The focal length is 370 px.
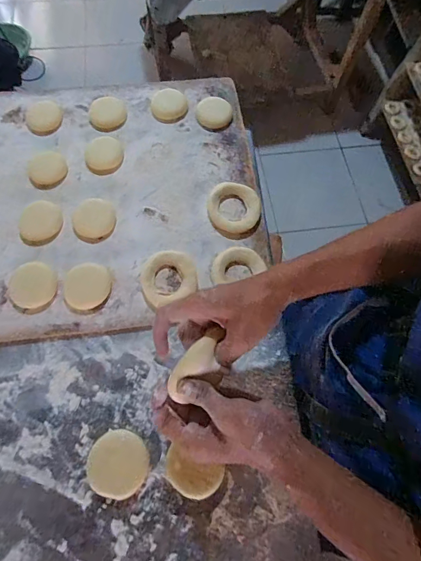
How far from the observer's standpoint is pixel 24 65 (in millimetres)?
1463

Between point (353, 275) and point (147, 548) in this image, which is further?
point (147, 548)

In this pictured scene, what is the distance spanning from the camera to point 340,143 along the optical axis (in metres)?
1.591

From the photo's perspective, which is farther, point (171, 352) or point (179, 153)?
point (179, 153)

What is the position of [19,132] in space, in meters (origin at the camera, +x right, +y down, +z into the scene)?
(-0.314, -0.248, 0.565)

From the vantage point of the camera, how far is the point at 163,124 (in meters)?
0.573

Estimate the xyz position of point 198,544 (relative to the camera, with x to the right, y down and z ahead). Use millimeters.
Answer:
(-14, 274, 447)

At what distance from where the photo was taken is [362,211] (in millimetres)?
1605

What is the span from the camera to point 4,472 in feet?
1.484

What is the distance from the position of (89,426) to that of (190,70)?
1.704 m

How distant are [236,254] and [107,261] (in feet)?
0.590

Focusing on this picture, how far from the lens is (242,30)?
1.636 meters

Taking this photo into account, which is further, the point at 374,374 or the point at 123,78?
the point at 123,78

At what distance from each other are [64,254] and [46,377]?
0.522 ft

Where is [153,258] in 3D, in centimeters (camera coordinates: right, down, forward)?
(-7.9, -3.6, 50.7)

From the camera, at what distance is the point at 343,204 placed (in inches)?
63.41

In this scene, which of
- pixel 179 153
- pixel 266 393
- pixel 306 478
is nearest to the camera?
pixel 306 478

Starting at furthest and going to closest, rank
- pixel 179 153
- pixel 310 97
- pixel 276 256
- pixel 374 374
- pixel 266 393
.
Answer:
pixel 310 97 > pixel 276 256 > pixel 179 153 > pixel 266 393 > pixel 374 374

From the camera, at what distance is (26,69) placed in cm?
148.5

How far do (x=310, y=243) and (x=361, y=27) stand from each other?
1.041 metres

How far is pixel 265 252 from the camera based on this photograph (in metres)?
0.526

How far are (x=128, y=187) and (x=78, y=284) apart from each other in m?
0.162

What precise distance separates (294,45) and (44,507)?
1.926 m
